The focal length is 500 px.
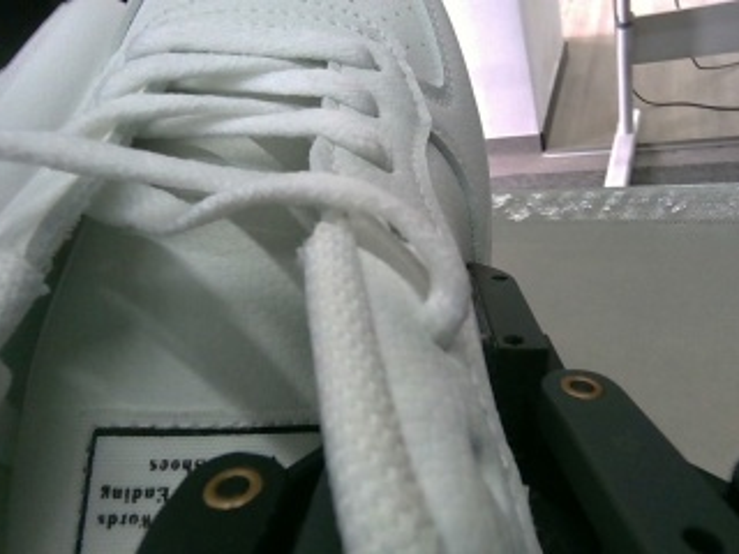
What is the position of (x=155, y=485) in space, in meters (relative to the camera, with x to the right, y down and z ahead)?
(-0.038, 0.037, 0.092)

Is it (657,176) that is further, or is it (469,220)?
(657,176)

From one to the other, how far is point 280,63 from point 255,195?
0.03 meters

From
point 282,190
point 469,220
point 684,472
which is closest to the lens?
point 684,472

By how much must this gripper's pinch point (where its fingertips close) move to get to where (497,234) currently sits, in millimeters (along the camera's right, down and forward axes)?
(58, -32, 185)

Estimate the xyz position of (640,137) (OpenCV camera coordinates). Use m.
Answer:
(0.917, -0.473, 1.615)

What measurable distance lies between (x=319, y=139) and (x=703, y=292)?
0.21 metres

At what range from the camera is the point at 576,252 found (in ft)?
0.86

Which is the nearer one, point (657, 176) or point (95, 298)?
point (95, 298)

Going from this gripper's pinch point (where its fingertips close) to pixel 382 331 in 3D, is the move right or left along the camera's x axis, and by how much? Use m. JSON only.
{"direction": "left", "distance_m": 0.017}

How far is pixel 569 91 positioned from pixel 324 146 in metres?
2.17

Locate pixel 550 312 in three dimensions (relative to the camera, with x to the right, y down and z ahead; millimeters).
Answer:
(91, 18, 244)

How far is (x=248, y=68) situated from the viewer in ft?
0.32

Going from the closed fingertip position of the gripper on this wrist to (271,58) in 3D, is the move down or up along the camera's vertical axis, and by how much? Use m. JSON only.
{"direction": "up", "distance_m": 0.049}

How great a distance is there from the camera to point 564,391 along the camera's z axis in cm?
7.0

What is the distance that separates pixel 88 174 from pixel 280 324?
4.0cm

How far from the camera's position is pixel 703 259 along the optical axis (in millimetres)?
229

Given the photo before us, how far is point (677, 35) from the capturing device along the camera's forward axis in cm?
138.3

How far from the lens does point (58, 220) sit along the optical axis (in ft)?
0.28

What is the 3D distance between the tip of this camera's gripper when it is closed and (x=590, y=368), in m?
0.13

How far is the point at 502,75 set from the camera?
1.59 meters

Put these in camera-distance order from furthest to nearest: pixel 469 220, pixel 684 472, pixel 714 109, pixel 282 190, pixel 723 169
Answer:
pixel 714 109 > pixel 723 169 > pixel 469 220 > pixel 282 190 > pixel 684 472

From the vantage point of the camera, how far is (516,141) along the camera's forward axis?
5.718 ft

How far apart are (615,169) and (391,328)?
1.65m

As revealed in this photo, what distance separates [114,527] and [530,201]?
27.0cm

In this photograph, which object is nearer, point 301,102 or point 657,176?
point 301,102

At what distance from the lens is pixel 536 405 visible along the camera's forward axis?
0.241 feet
